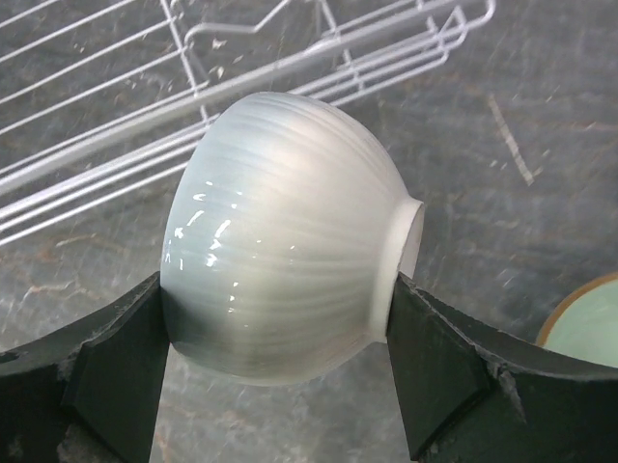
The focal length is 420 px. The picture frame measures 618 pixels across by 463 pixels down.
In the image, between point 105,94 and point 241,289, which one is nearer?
point 241,289

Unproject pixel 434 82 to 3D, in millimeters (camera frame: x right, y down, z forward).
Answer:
(90, -109, 309)

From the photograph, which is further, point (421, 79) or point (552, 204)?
point (421, 79)

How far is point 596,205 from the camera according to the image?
28.7cm

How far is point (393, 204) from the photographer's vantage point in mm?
137

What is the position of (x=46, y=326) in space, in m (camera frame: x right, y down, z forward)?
(-0.199, 0.072, 0.302)

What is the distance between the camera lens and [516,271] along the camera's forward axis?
28.4cm

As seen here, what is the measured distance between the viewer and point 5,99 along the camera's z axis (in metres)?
0.34

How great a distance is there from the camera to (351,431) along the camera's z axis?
0.28 metres

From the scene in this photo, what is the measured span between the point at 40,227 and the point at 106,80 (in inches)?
5.12

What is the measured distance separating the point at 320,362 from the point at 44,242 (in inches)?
10.96

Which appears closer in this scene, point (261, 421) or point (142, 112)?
point (261, 421)

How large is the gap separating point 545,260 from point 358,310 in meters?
0.21

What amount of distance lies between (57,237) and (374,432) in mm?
273

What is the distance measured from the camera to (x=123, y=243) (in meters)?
0.31

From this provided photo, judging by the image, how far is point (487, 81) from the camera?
0.31 metres

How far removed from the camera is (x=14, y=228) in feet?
1.04

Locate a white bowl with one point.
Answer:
[283,251]
